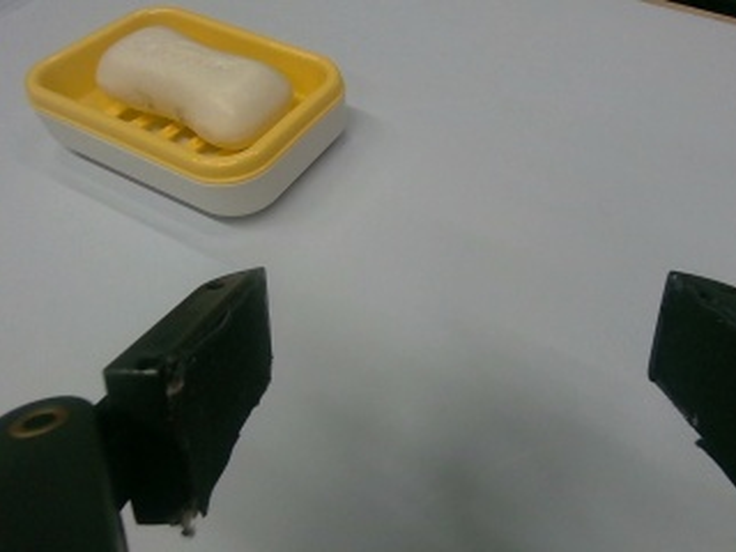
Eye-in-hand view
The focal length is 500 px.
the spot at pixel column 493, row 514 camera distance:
16 centimetres
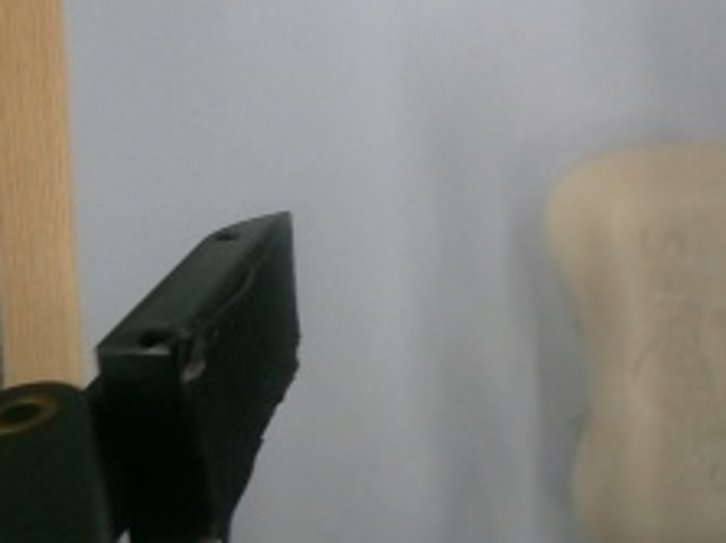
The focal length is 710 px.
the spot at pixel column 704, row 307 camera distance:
14 centimetres
